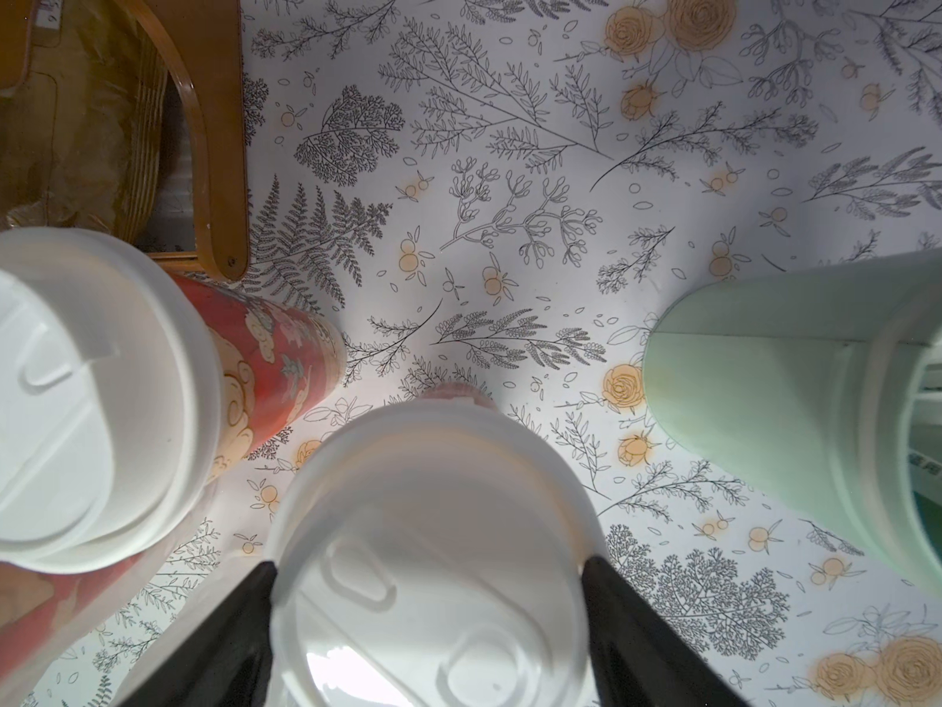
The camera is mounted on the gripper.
Question: How far laterally do the gripper fingers have to travel to be aligned with the pale green cup?
Answer: right 126 millimeters

Question: How far apart are the fingertips and the white lid at 50,369?
Answer: 103 millimeters

Question: would 100 millimeters of forward travel leave the gripper short of the pale green cup
Answer yes or no.
Answer: no

Question: Estimate the vertical offset, in the gripper's own frame, from the end-effector axis to the pale green cup.
Answer: up 23 millimeters

